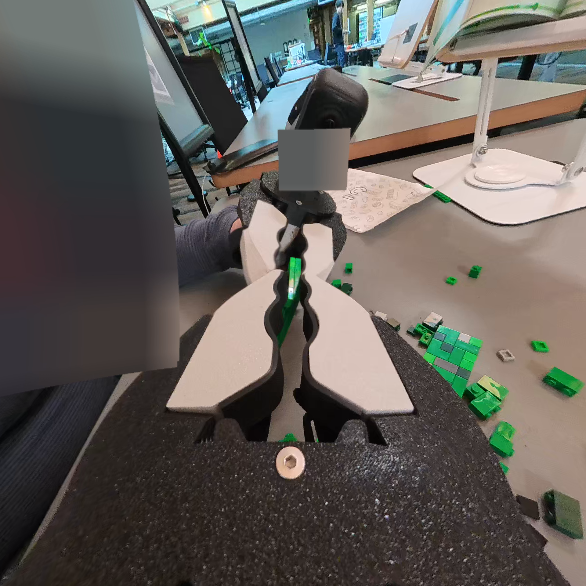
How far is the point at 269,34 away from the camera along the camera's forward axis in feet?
15.792

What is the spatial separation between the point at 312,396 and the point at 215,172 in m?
0.583

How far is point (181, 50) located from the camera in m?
4.582

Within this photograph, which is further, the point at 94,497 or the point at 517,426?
the point at 517,426

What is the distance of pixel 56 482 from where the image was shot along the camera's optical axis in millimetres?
207

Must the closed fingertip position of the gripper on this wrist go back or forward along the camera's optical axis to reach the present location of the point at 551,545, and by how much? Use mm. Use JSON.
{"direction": "back", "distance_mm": 21}

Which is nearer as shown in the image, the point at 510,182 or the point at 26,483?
the point at 26,483

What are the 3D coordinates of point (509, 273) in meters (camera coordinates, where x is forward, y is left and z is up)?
(0.247, -0.218, 0.020)

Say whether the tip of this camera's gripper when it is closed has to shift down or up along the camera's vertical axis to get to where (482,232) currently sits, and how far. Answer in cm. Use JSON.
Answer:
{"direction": "up", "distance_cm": 6.5}

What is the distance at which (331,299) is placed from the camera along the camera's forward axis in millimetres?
104

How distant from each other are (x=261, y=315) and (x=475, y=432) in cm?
7.0

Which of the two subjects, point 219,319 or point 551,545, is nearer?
point 219,319

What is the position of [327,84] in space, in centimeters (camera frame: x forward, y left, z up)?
(16.9, -2.4, 14.3)

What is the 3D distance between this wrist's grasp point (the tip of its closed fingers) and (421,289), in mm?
176

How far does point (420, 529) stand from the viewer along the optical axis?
1.63 inches

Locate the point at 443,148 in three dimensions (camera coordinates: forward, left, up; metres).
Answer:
(0.540, -0.329, 0.318)

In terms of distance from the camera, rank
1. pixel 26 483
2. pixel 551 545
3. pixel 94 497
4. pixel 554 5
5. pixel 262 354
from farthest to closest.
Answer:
pixel 554 5 → pixel 26 483 → pixel 551 545 → pixel 262 354 → pixel 94 497

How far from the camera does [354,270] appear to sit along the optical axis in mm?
300

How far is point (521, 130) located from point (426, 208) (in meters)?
0.375

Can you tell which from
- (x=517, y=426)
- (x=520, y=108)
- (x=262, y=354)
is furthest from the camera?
(x=520, y=108)

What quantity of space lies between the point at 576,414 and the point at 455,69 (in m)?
3.550

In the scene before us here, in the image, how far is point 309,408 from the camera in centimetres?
7.5

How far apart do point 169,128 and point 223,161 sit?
0.152 m

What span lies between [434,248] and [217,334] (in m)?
0.298

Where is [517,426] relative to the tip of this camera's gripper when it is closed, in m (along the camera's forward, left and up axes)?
(0.016, -0.145, -0.096)

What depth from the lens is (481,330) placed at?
0.211 metres

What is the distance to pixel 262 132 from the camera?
791 millimetres
